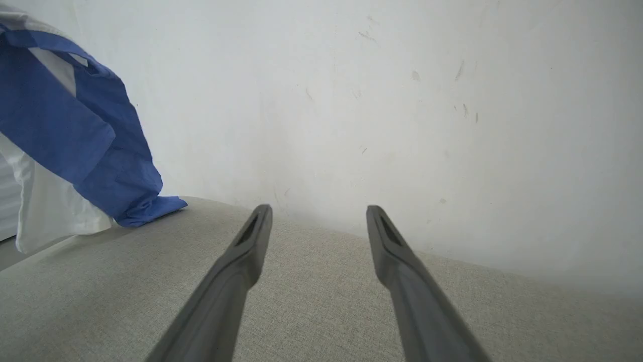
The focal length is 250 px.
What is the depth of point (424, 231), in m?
0.48
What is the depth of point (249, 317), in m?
0.27
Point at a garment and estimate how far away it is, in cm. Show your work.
Pixel: (70, 122)
Edges: (45, 168), (115, 75)
Apparent size = √((115 - 45)² + (168 - 75)²) = 116 px
Physical size ≈ 15.9 cm
Distance from the camera = focal length · physical size / apparent size = 250 · 15.9 / 116 = 34.3 cm
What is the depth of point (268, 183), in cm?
63.7
